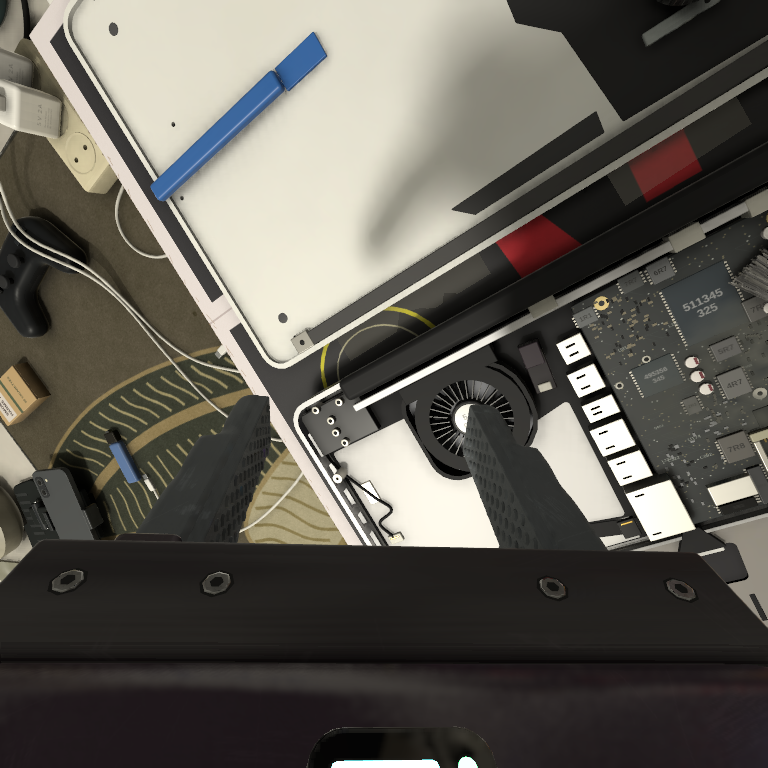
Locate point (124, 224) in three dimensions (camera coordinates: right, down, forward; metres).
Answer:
(-0.301, -0.185, 0.522)

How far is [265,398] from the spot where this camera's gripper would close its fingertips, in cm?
3.8

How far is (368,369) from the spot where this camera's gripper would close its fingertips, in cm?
7.0

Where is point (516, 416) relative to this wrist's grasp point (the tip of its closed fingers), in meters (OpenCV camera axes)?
(0.069, 0.001, 0.054)

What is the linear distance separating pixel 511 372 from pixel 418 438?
5.9cm

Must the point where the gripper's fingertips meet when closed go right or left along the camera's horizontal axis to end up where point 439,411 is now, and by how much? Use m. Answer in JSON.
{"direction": "right", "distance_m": 0.034}

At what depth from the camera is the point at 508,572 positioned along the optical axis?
71 mm

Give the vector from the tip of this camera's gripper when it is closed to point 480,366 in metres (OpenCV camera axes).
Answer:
(0.051, -0.023, 0.052)

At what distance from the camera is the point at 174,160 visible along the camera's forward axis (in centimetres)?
25.1

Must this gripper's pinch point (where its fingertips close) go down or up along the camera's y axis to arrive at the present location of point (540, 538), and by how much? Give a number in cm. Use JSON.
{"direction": "down", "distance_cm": 1.9}

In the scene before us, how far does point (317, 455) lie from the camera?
10.11 inches

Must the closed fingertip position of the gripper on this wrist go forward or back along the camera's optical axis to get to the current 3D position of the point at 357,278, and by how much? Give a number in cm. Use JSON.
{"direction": "forward", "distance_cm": 7.6}

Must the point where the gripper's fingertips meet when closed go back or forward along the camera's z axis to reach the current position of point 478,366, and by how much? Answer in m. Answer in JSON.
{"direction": "forward", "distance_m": 0.052}

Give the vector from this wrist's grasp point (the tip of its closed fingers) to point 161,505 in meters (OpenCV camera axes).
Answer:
(-0.044, 0.012, -0.064)

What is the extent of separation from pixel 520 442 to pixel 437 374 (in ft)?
0.172

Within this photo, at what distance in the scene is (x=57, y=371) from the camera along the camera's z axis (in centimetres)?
62.3

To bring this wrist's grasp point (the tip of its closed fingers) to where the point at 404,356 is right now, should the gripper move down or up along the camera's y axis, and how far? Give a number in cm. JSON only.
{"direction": "up", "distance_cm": 2.8}

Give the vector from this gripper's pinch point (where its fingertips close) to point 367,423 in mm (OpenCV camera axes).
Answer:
(-4, 7, 83)

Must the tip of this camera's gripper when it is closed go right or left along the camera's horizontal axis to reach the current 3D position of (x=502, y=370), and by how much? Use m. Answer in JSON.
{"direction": "right", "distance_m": 0.061}

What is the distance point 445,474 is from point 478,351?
6.9cm
